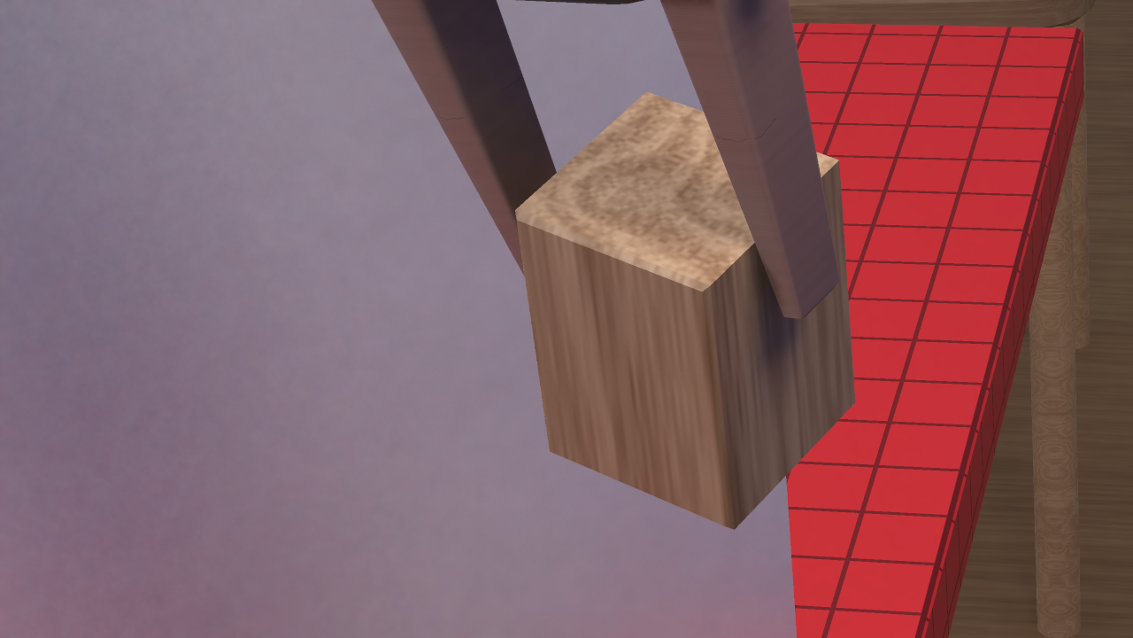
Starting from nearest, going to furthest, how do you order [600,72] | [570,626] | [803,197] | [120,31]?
[803,197] → [120,31] → [600,72] → [570,626]

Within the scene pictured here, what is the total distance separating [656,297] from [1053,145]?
57.9 cm

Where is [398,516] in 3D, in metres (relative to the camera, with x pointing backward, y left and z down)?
(-0.850, 0.041, 0.048)

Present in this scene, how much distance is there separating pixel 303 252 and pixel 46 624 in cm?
10.5

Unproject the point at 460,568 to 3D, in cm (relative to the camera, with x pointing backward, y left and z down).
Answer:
(-86.5, 2.6, 6.1)

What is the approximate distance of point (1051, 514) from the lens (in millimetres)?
2238

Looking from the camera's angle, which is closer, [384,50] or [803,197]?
[803,197]

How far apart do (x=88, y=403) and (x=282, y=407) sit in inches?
1.92

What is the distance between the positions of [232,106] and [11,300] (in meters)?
0.065

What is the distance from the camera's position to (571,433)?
2.226 ft

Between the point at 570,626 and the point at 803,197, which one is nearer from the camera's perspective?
the point at 803,197

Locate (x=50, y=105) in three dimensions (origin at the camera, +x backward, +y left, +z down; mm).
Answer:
(-763, 112, -46)

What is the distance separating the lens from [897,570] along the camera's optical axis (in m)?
0.968

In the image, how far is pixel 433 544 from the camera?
0.858 metres

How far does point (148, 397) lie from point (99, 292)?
0.030 m

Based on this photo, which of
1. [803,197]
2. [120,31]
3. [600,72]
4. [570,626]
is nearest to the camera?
[803,197]

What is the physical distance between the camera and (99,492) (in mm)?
808

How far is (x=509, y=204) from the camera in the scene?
2.210 feet

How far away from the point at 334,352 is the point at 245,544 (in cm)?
5.1

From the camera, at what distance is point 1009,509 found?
7.956 feet

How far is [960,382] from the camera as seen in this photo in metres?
1.054

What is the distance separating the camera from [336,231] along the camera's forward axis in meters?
0.810
